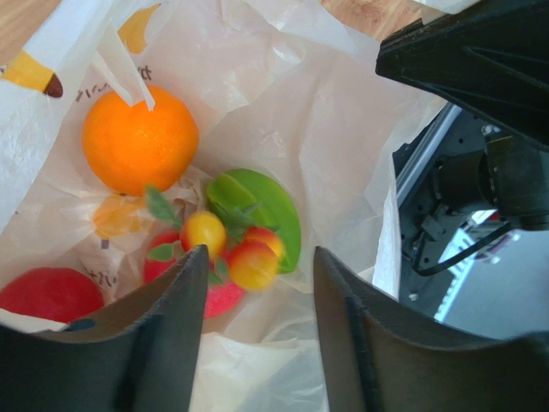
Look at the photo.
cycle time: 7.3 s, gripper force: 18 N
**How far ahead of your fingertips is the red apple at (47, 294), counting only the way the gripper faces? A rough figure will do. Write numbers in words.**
one inch

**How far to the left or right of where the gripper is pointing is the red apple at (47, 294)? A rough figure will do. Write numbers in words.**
five inches left

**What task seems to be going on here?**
Picking up or bagging produce.

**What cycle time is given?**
The cycle time is 7.3 s.

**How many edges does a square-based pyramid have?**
A square-based pyramid has eight edges.

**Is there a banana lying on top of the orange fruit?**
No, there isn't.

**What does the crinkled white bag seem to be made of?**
Thin plastic.

